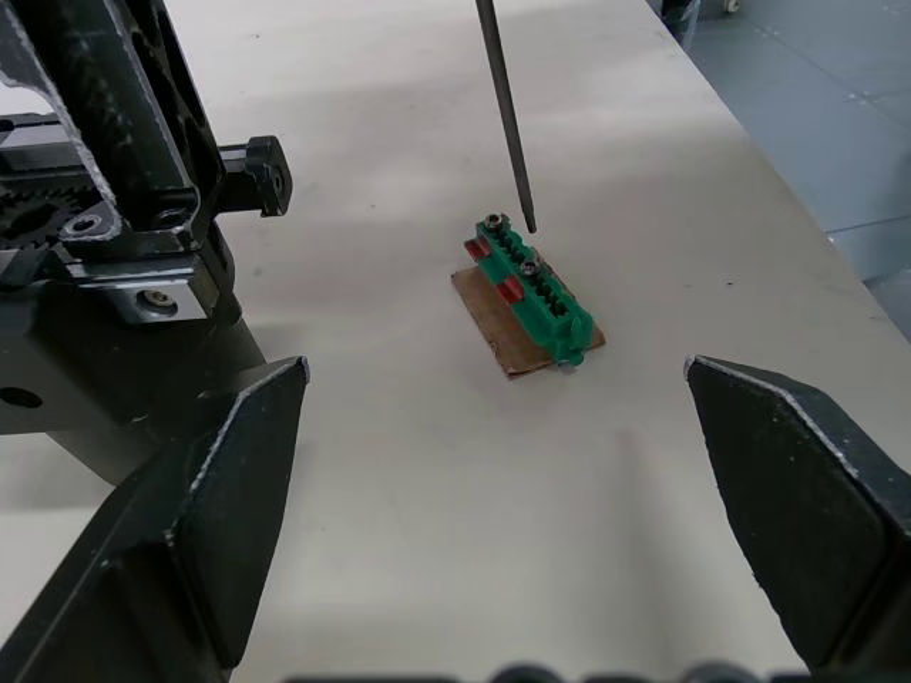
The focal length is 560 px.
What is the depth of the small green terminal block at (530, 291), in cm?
15.1
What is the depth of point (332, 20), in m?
0.303
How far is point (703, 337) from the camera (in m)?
0.145
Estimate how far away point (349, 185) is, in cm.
20.0
